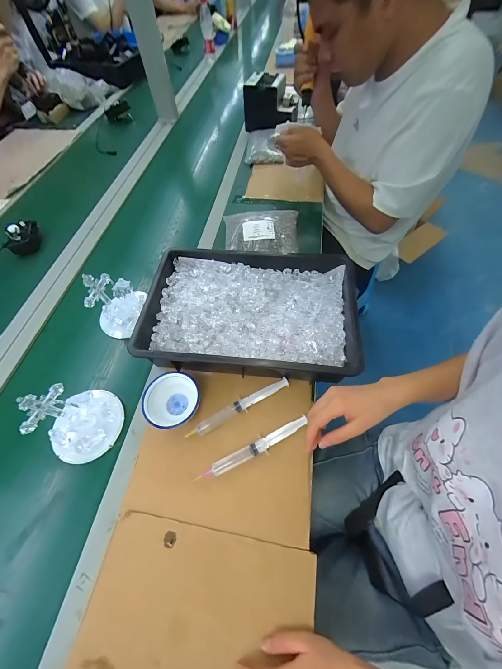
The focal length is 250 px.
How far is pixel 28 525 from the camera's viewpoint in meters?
0.418

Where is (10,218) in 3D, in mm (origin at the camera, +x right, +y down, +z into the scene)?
(-828, -399, 873)

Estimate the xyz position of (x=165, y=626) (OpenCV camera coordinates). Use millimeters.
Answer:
(-117, 401, 348)

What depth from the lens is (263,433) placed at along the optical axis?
1.497 ft

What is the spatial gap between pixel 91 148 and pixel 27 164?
265 millimetres

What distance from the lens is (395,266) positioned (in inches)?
52.01

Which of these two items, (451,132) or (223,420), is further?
(451,132)

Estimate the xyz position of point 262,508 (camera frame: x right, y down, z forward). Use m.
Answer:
(0.018, 0.281, 0.410)

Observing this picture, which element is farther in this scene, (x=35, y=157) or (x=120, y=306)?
(x=35, y=157)

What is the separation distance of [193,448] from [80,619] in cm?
25.8

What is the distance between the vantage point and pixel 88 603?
362mm

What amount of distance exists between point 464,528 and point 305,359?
0.970ft

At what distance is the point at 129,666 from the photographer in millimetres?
329

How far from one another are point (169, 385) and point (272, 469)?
0.244 m

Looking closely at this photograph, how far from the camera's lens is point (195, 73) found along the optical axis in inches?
78.03

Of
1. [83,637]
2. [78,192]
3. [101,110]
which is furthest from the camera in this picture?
[101,110]

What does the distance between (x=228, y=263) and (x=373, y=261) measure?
1.909 feet

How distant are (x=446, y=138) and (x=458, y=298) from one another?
4.020 feet

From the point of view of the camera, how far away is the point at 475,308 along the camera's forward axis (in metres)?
1.425

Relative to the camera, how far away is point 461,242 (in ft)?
4.880

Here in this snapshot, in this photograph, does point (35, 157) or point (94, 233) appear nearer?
point (94, 233)

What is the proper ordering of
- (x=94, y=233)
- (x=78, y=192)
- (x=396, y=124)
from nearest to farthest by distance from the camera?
(x=396, y=124)
(x=94, y=233)
(x=78, y=192)

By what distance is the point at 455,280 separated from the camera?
4.788ft
